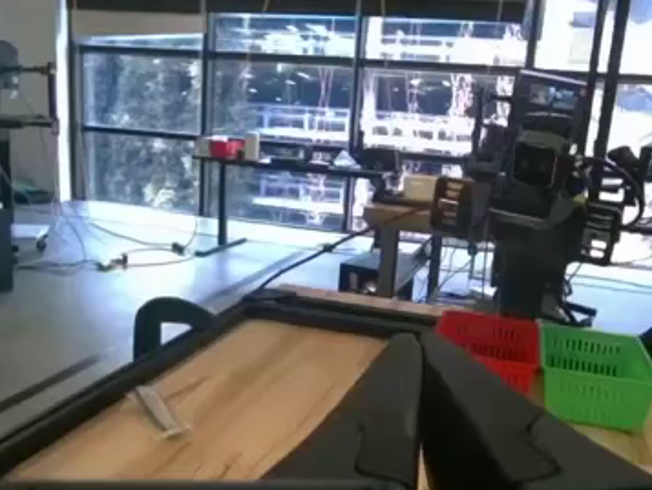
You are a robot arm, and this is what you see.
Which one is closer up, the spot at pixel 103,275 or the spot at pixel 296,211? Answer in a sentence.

The spot at pixel 103,275 is closest.

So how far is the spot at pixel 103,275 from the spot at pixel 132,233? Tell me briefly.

About 1.08 metres, straight-line.

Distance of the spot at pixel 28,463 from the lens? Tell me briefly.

0.47 metres from the camera.

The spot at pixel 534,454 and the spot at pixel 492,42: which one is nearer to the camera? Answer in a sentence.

The spot at pixel 534,454 is closer.

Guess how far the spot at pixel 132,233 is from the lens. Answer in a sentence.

Its depth is about 5.23 metres.

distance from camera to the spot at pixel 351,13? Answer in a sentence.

Its depth is about 4.86 metres.

